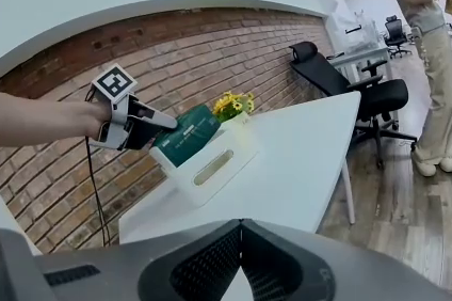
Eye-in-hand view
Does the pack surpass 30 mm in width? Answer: Yes
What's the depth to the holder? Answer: 356 mm
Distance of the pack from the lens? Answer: 332 mm
